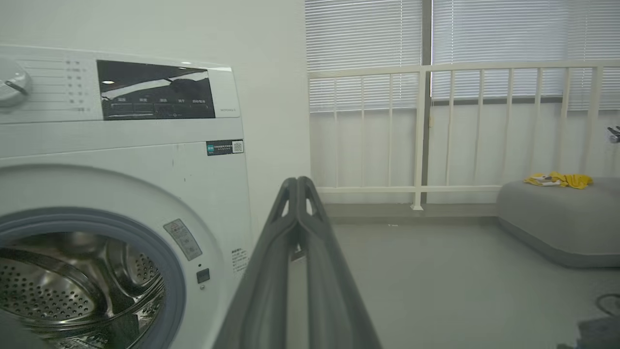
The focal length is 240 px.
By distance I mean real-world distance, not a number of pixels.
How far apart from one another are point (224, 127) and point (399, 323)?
3.032 ft

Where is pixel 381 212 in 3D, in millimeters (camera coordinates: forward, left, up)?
(1799, -554, -334)

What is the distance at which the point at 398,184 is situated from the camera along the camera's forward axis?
6.199ft

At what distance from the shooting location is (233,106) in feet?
1.339

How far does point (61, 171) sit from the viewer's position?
282mm

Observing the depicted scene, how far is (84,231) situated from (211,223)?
0.171m

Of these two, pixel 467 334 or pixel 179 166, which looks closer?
pixel 179 166

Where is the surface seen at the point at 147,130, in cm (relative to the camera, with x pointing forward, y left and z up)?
(33.9, 23.2, 5.5)

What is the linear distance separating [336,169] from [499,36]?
1.422 meters

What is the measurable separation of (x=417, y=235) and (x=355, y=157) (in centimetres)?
70.2

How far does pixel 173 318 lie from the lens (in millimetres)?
418

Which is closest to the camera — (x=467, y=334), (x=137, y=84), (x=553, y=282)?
(x=137, y=84)

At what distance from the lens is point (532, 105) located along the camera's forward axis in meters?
1.542

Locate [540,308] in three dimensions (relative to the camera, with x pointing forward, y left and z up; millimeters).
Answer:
(871, -908, -544)

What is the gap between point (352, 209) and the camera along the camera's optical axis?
1.859 meters

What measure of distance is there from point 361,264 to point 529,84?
1.655 m

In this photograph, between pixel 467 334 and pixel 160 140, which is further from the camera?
pixel 467 334

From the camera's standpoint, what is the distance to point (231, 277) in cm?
44.5

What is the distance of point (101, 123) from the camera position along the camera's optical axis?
301mm

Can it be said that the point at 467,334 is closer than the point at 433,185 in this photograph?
Yes

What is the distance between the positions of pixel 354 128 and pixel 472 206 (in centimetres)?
111.4

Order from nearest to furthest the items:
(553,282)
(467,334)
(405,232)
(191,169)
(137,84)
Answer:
(137,84) → (191,169) → (467,334) → (553,282) → (405,232)

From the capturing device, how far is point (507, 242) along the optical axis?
4.392 ft
